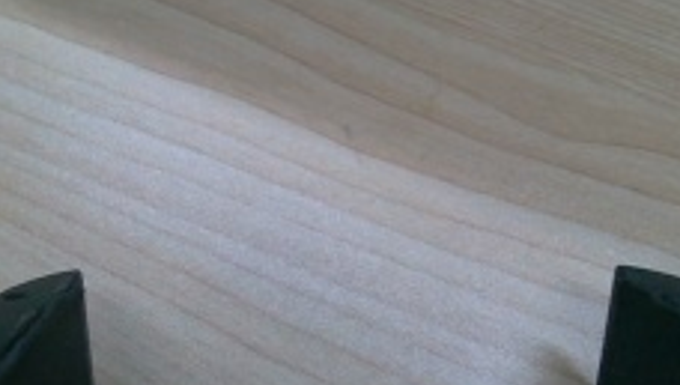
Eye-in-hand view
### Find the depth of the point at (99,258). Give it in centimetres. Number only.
11.0

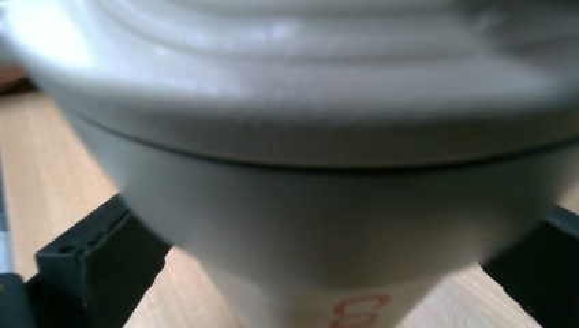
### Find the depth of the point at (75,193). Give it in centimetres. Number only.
19.6

